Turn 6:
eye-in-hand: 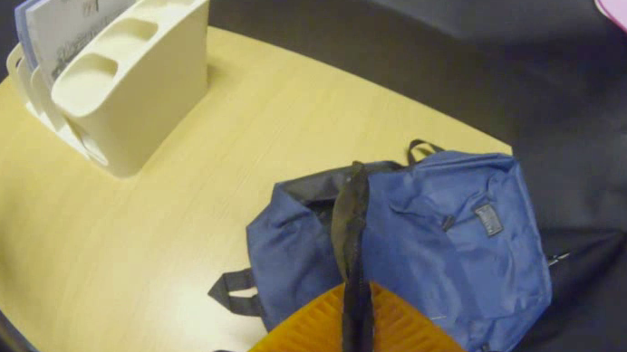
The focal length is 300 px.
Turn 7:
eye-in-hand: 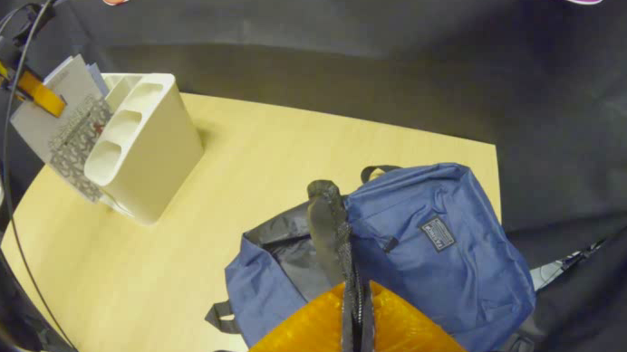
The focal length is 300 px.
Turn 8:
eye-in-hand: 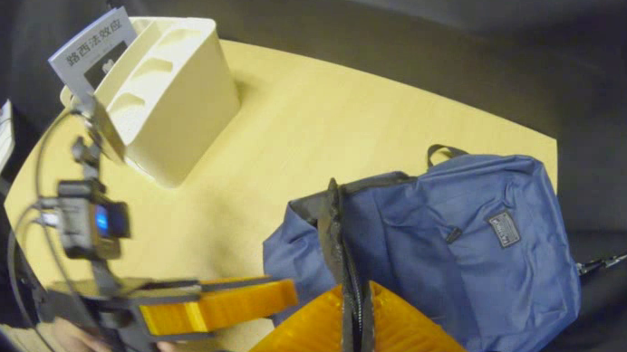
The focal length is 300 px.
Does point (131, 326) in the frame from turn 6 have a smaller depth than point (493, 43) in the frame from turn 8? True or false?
True
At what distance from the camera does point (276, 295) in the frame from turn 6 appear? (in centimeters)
28.1 cm
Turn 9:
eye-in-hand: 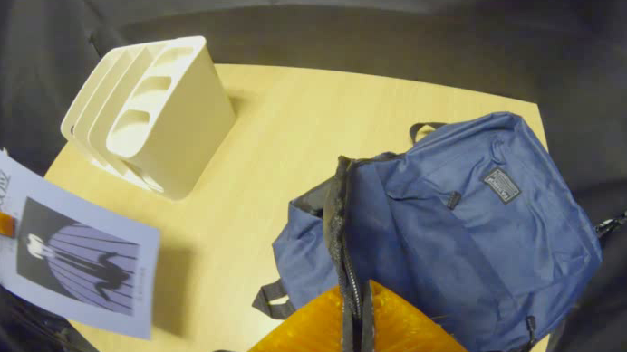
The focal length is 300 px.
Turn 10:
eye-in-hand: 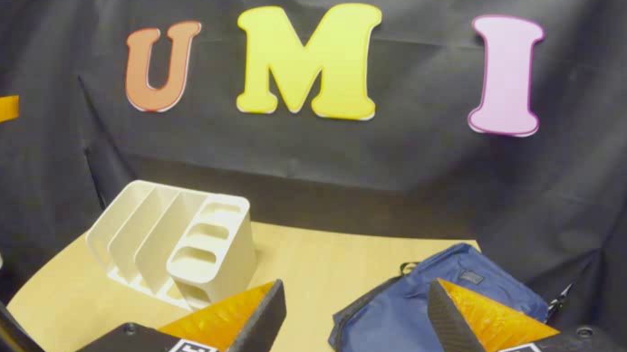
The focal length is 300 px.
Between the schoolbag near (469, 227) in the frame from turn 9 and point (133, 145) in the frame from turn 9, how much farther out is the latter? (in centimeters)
5.6 cm
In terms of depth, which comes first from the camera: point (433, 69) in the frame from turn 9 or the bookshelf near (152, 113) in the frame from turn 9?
The bookshelf near (152, 113) in the frame from turn 9
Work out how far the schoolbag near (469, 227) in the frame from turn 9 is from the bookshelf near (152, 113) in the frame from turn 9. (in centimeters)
44.3 cm
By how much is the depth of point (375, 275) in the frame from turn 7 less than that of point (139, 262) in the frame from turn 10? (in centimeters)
15.9 cm
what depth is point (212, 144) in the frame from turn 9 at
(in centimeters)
50.8 cm
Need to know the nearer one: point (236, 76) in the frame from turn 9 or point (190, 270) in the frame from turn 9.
Point (190, 270) in the frame from turn 9
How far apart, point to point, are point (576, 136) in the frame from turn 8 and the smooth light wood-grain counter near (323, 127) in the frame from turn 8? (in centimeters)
42.9 cm
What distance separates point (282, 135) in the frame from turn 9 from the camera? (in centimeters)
51.2 cm
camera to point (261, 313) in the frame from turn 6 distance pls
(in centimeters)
27.9 cm
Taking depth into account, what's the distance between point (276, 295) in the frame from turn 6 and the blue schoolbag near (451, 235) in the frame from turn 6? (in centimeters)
21.6 cm
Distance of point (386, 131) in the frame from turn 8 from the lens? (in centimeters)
45.8 cm
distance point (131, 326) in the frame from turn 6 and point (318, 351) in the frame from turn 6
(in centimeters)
31.5 cm
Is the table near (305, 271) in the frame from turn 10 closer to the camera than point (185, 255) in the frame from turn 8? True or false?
False
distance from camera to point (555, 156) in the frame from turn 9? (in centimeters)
43.8 cm
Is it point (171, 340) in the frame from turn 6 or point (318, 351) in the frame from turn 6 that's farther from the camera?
Point (171, 340) in the frame from turn 6
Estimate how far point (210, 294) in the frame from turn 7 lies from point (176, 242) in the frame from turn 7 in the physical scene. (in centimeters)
12.5 cm
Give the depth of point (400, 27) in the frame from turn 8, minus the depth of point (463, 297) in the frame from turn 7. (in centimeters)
9.2 cm
